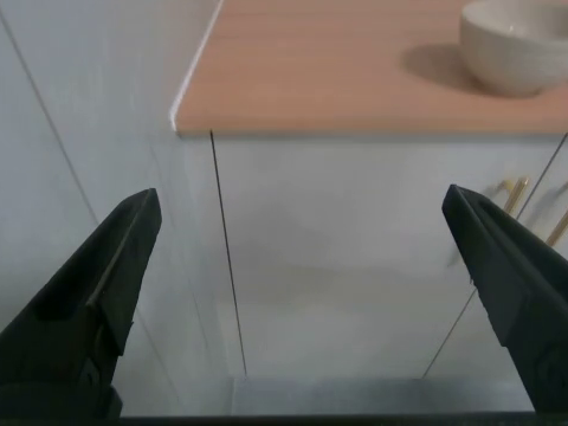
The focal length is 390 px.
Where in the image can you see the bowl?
[535,44]

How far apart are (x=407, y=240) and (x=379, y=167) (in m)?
0.123

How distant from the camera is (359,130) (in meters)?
0.363

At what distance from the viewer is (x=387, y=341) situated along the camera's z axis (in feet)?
2.153

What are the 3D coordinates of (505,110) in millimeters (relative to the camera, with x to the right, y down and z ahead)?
(210, -97, 366)

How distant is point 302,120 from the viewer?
1.170ft

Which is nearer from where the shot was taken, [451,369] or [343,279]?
[343,279]

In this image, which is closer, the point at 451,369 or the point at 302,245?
the point at 302,245

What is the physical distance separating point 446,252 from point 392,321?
17.2 centimetres

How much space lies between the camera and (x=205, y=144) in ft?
1.266

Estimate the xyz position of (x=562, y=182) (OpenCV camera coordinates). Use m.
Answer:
(0.295, -0.032, 0.409)

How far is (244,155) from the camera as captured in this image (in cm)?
38.3

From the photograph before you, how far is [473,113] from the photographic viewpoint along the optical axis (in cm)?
36.2

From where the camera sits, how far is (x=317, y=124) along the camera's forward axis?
1.179 feet

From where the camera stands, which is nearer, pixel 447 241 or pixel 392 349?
pixel 447 241

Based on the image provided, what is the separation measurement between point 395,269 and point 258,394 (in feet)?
1.725

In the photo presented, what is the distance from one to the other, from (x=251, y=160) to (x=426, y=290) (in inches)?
12.74

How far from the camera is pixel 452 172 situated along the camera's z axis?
39.8cm
